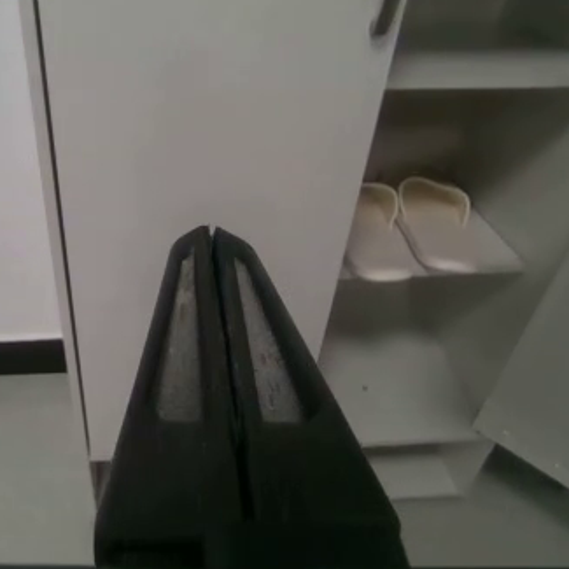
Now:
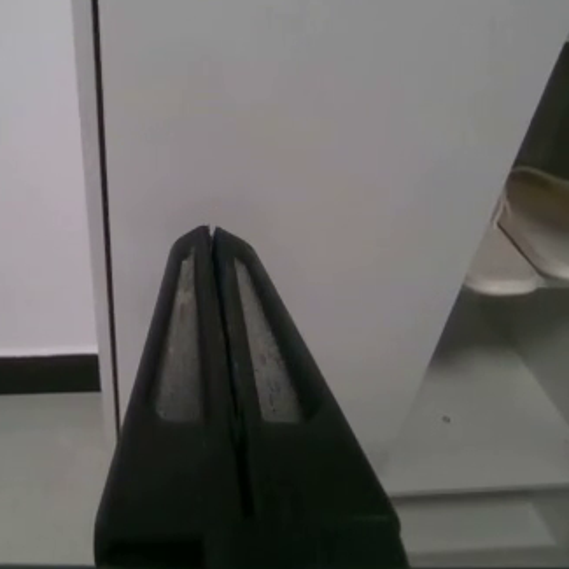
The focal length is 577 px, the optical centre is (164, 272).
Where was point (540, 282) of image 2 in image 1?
[417, 271]
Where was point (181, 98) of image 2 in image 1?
[109, 141]
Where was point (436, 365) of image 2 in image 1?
[355, 342]
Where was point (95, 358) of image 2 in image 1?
[73, 341]
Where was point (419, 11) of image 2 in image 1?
[273, 79]
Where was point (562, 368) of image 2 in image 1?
[461, 344]
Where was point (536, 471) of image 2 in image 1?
[434, 428]
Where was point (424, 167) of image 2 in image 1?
[294, 185]
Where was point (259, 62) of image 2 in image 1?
[163, 115]
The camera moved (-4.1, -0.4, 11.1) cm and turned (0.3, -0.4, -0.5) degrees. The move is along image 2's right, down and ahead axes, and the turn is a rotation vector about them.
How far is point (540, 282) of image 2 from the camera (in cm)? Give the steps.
Same point in image 1: (417, 271)
Lens distortion: small
Without the rotation = (417, 271) rotated by (-0.3, 0.4, 0.5) degrees = (422, 276)
Disparity in x = 422 - 540 = -118 px
Pixels from centre = 422 - 164 = 258 px
Depth = (focal length × move right - pixels from centre × move ahead) / disparity = (577 × (-4.1) - 258 × 11.1) / (-118) = (-2365.7 - 2863.8) / (-118) = -5229.5 / (-118) = 44.3 cm
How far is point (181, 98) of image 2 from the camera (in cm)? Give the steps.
Same point in image 1: (109, 141)
Lens distortion: small
Without the rotation = (109, 141) rotated by (-0.3, 0.4, 0.5) degrees = (114, 144)
Disparity in x = 114 - 181 = -67 px
Pixels from centre = 114 - 164 = -50 px
Depth = (focal length × move right - pixels from centre × move ahead) / disparity = (577 × (-4.1) - (-50) × 11.1) / (-67) = (-2365.7 - (-555)) / (-67) = -1810.7 / (-67) = 27.0 cm
